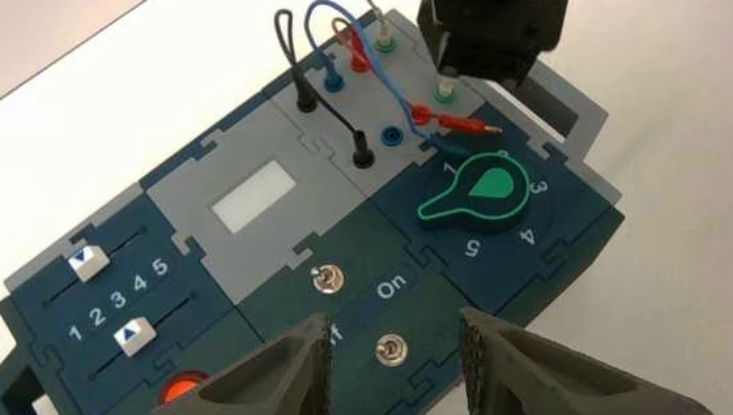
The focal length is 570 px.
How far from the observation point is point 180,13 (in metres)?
0.521

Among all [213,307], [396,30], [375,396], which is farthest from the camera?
[396,30]

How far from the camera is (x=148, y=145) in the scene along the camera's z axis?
461 mm

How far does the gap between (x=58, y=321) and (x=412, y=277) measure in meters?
0.205

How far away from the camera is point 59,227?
434 millimetres

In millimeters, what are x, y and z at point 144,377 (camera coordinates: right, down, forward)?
(-121, 94, 302)

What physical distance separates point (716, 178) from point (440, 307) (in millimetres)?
255

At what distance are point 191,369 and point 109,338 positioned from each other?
0.053 meters

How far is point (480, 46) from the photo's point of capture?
214 millimetres

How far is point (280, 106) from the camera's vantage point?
0.371m

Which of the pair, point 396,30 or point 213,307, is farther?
point 396,30

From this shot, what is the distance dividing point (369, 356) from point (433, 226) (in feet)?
0.272

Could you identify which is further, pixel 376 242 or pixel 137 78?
pixel 137 78

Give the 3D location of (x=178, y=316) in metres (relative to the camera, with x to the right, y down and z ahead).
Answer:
(-0.107, 0.062, 0.316)

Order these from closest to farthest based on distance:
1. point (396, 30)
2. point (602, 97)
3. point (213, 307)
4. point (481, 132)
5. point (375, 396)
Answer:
point (375, 396), point (213, 307), point (481, 132), point (396, 30), point (602, 97)

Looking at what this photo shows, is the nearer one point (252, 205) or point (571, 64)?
point (252, 205)

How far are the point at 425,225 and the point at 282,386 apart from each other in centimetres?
24.0

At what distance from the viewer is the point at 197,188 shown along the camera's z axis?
350 millimetres

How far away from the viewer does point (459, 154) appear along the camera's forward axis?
0.345 meters

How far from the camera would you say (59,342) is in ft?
1.028

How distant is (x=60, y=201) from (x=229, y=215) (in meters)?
0.190

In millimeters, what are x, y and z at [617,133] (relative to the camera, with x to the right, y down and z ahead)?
(193, -56, 441)

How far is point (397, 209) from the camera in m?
0.334
